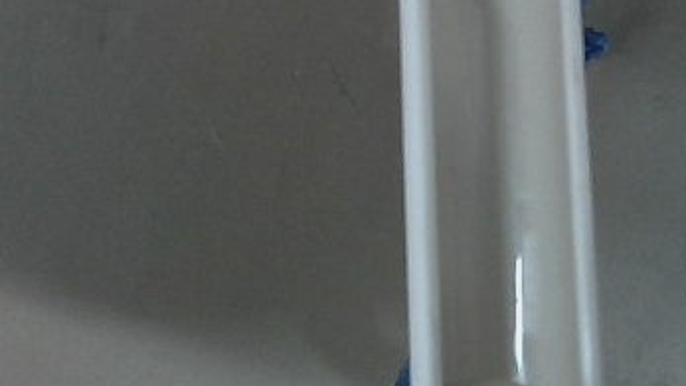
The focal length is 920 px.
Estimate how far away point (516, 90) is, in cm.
15.5
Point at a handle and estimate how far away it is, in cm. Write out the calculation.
Position in the image: (499, 220)
Edge pixels: (408, 271), (594, 266)
Span in the image = sqrt((594 - 408)^2 + (271 - 266)^2) = 186 px
True span ≈ 3.0 cm
Depth = focal length * true span / span in the image = 920 * 3.0 / 186 = 14.8 cm
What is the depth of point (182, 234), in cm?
21.9
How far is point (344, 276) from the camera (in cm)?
22.5
